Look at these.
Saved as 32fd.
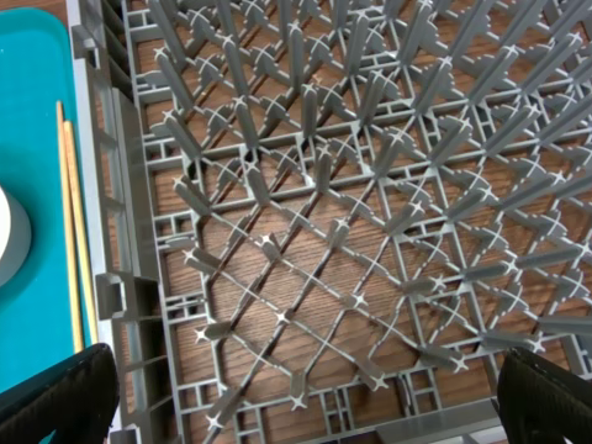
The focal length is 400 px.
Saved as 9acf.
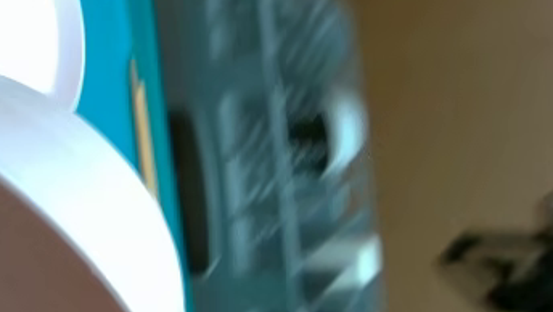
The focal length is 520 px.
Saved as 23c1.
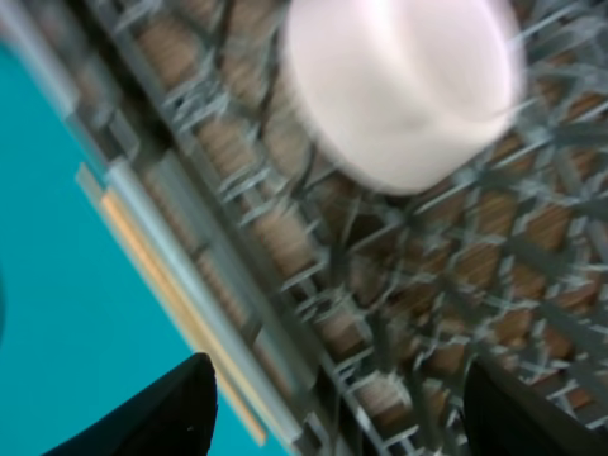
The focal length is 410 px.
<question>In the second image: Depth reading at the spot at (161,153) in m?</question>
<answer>0.426</answer>
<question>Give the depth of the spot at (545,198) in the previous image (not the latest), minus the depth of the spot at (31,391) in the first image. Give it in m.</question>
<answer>0.919</answer>
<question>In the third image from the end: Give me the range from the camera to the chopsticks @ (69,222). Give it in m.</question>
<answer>0.366</answer>
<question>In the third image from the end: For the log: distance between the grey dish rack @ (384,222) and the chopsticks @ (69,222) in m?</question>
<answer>0.283</answer>
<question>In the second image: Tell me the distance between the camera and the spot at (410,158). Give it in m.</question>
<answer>1.042</answer>
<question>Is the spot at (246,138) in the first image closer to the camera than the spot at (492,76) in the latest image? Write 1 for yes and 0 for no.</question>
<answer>0</answer>
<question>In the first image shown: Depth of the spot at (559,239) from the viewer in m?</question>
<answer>0.338</answer>
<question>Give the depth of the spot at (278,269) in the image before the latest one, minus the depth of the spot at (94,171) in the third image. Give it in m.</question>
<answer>0.148</answer>
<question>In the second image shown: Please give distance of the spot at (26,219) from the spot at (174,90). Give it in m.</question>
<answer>0.371</answer>
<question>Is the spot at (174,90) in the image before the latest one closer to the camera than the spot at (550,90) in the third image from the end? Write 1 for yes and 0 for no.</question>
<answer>0</answer>
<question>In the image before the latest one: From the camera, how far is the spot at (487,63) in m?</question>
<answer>1.018</answer>
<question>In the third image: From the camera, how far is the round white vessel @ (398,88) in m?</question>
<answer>0.157</answer>
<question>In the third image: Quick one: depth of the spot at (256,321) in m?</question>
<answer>0.235</answer>
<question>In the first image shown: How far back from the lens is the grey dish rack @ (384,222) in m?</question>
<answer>0.350</answer>
